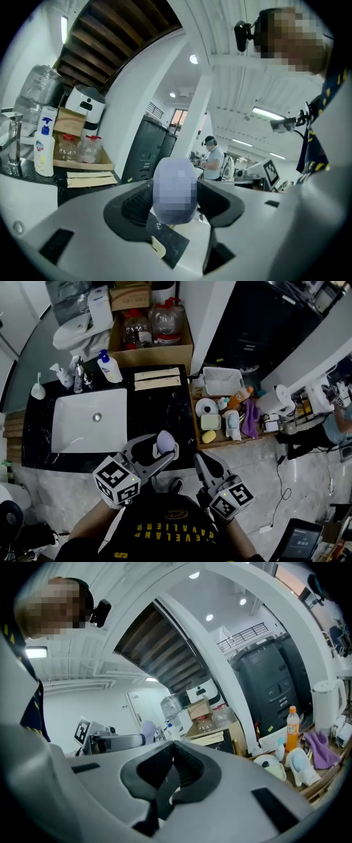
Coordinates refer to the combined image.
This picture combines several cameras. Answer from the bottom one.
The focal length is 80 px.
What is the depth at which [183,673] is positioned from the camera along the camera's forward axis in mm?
2409

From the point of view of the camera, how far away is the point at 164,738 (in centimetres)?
65.2

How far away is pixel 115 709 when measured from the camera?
2.305 metres

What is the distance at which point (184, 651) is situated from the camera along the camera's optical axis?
1.826 m

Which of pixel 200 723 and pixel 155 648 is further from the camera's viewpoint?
pixel 155 648

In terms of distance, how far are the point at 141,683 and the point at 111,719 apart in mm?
2045

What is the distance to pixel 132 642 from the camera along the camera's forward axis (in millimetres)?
1440

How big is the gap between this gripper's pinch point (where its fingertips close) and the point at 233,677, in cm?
68.6

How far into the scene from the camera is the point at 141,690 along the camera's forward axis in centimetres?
344.5

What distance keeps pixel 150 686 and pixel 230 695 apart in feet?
12.388

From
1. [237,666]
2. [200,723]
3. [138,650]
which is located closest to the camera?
[237,666]

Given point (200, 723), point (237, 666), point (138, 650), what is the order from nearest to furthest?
point (237, 666)
point (200, 723)
point (138, 650)

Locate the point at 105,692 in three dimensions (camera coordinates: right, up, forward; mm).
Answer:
(-2249, 255, 2213)

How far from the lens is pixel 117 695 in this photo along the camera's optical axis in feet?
8.184

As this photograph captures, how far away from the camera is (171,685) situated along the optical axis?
2.707m

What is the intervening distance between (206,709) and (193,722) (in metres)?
0.293

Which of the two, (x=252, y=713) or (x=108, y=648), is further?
(x=108, y=648)

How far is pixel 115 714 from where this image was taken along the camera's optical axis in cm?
223.8

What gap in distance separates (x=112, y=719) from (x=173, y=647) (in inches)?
102.19

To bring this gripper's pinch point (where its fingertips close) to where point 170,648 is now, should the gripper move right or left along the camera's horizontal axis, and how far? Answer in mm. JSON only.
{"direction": "left", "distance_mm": 120}

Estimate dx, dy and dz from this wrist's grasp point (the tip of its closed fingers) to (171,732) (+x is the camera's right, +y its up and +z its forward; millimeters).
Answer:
(-24, -171, 449)

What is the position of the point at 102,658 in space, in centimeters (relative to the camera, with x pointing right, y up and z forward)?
(-155.3, 90.5, 131.1)

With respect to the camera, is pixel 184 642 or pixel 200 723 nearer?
pixel 200 723

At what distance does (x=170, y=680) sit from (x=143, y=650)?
1238 millimetres

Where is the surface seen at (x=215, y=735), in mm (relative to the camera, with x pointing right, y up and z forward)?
(235, -202, 440)

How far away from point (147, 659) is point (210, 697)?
161.3cm

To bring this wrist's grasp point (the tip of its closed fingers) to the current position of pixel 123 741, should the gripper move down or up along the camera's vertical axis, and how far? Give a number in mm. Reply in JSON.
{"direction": "down", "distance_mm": 25}
